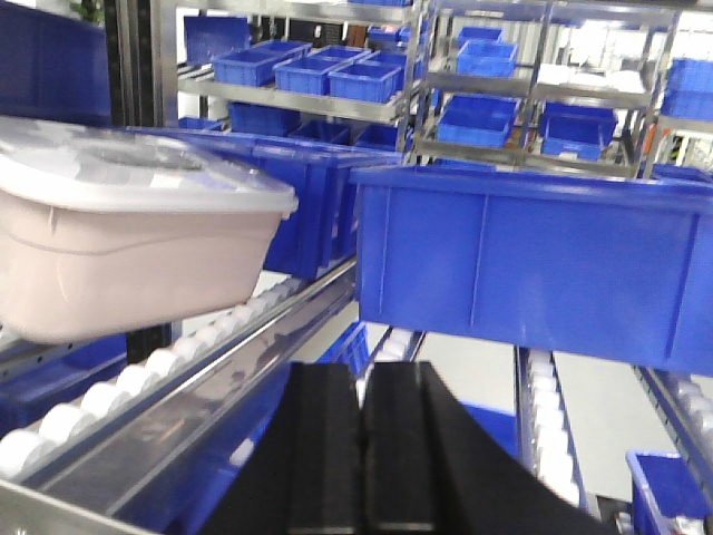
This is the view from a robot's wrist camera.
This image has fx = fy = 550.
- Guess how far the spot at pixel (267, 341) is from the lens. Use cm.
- 47 centimetres
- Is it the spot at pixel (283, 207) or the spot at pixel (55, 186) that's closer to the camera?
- The spot at pixel (55, 186)
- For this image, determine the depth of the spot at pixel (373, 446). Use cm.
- 9 centimetres
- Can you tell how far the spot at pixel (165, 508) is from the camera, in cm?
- 30 centimetres
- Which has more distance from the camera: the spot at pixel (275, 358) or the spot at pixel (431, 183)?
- The spot at pixel (431, 183)
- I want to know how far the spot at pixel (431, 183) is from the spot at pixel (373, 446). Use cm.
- 48 centimetres
